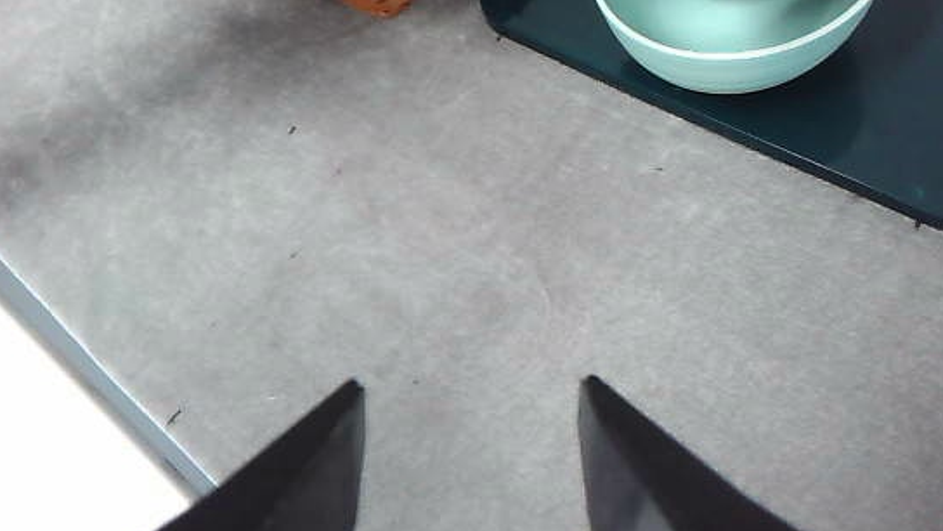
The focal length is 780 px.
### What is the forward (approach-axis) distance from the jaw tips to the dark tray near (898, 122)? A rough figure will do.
21 centimeters

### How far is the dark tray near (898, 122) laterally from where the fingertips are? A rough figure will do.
18 centimeters right

